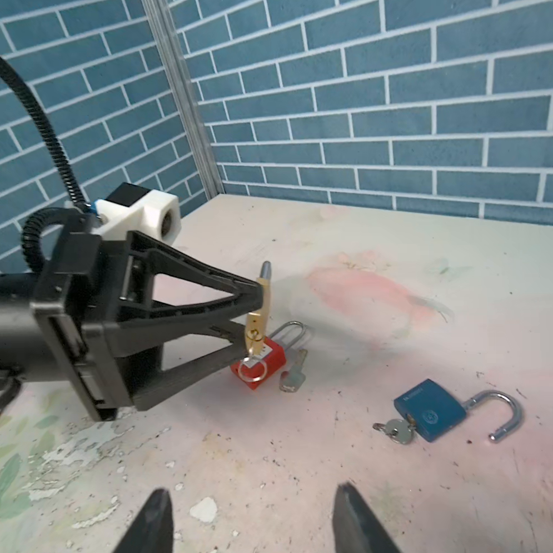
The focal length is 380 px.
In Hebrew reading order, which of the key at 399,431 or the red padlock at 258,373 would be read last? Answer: the red padlock
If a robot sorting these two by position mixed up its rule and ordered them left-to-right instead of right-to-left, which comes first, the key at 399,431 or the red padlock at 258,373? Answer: the red padlock
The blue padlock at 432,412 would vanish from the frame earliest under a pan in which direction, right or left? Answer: left
